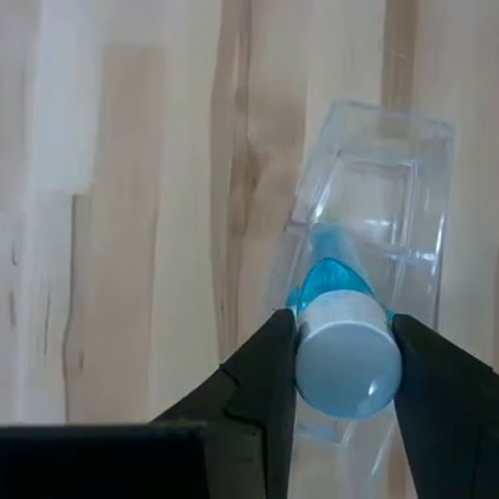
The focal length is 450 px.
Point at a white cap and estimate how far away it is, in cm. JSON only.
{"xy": [347, 354], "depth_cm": 8.9}
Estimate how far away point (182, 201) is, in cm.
25.9
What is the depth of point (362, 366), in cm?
8.9
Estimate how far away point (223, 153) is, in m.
0.259
